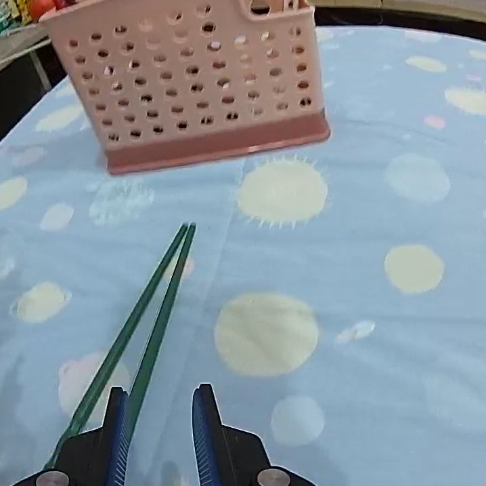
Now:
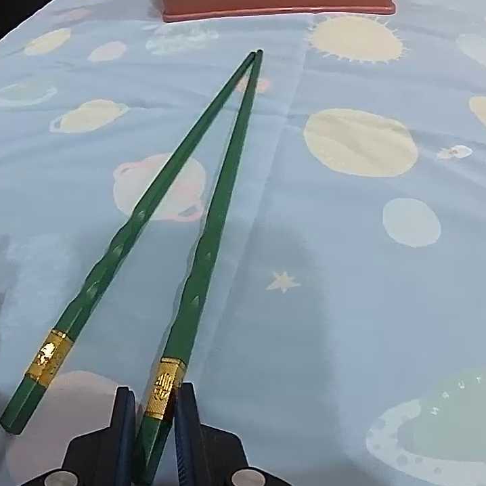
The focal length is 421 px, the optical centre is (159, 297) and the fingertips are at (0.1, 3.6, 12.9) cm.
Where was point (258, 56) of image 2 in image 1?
[190, 230]
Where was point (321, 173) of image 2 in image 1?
[224, 375]
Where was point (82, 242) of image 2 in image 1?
[37, 439]
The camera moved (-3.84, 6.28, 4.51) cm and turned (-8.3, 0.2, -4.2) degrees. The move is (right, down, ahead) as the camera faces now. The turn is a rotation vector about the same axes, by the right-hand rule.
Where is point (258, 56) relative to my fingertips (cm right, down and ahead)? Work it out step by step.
In image 1: (190, 230)
Lens distortion: too large to triangulate
Depth ≈ 21.7 cm
Right of the camera ≈ 6.0 cm
Down from the camera ≈ -14.5 cm
Offset = (right, down, depth) - fingertips = (6.0, -14.5, 21.7) - (0.1, 3.6, 12.9) = (5.9, -18.1, 8.8) cm
Between the fingers? no
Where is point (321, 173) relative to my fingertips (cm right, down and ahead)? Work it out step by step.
In image 1: (224, 375)
Lens distortion: too large to triangulate
Depth ≈ 16.0 cm
Right of the camera ≈ 6.8 cm
Down from the camera ≈ -5.2 cm
Offset = (right, down, depth) - fingertips = (6.8, -5.2, 16.0) - (0.1, 3.6, 12.9) = (6.7, -8.8, 3.1) cm
Between the fingers? no
